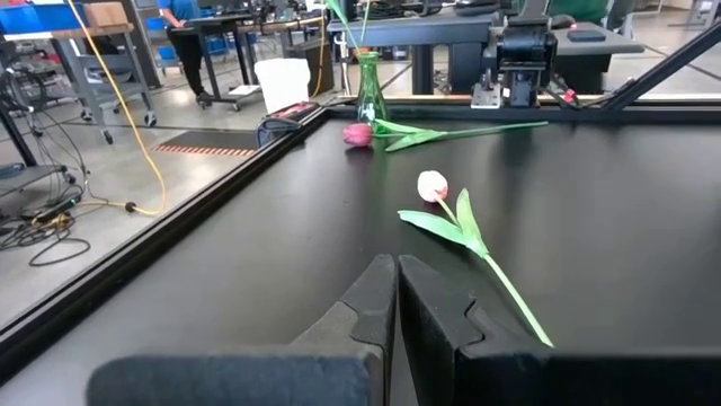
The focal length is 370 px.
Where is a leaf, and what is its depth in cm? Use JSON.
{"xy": [424, 220], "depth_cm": 36.5}
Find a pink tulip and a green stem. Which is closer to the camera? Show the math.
Pink tulip: at (432, 181), depth ≈ 40.7 cm
Green stem: at (487, 258), depth ≈ 30.4 cm
Compare the depths: 30.4 < 40.7
Answer: green stem
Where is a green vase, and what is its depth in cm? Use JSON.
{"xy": [372, 103], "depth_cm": 60.8}
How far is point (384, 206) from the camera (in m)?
0.41
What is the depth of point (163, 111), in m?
4.32
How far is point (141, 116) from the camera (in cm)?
408.6
